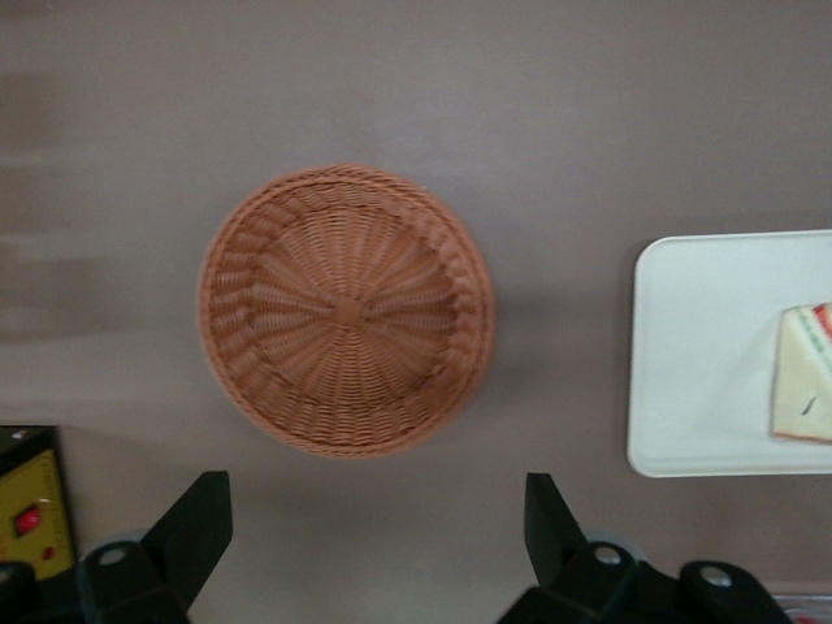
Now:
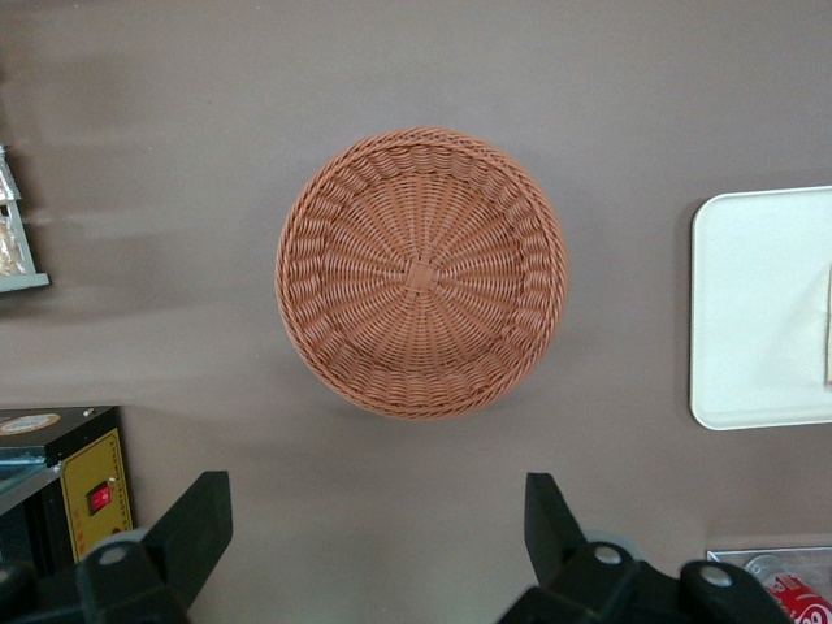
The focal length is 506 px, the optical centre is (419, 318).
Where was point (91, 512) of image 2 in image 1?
[17, 535]
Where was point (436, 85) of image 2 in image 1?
[368, 113]
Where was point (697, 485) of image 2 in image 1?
[633, 529]
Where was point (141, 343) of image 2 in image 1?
[75, 366]
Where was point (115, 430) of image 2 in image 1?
[48, 451]
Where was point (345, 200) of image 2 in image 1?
[272, 232]
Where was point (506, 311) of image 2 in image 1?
[436, 350]
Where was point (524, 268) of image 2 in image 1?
[455, 307]
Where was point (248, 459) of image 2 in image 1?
[183, 482]
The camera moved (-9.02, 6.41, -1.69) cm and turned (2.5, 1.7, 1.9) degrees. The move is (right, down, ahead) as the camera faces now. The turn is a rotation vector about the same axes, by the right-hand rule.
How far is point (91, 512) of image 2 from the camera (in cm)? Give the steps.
Match in image 1: (17, 535)
Lens distortion: small
Without the rotation = (17, 535) rotated by (-2.5, -1.7, -1.9) degrees = (-9, 582)
Disparity in x = -9 - 91 = -100 px
Pixels from centre = -9 - 419 = -428 px
Depth = (focal length × move right - pixels from centre × move ahead) / disparity = (506 × (-9.02) - (-428) × (-1.69)) / (-100) = (-4564.12 - 723.32) / (-100) = -5287.44 / (-100) = 52.9 cm
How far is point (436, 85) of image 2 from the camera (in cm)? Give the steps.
Match in image 1: (368, 113)
Lens distortion: small
Without the rotation = (368, 113) rotated by (-2.5, -1.7, -1.9) degrees = (347, 140)
Disparity in x = 347 - 436 = -89 px
Pixels from centre = 347 - 419 = -72 px
Depth = (focal length × move right - pixels from centre × move ahead) / disparity = (506 × (-9.02) - (-72) × (-1.69)) / (-89) = (-4564.12 - 121.68) / (-89) = -4685.8 / (-89) = 52.6 cm
